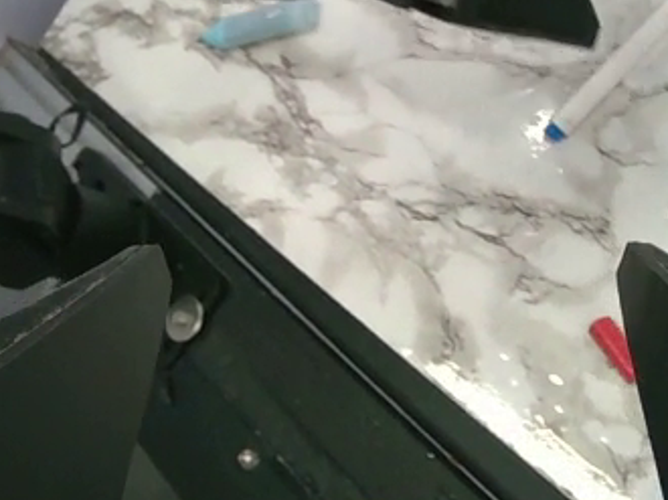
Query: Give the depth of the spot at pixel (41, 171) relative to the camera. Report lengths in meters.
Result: Roughly 0.474 m.
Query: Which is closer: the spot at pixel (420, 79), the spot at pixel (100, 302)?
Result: It's the spot at pixel (100, 302).
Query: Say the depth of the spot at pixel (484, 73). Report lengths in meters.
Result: Roughly 0.441 m.
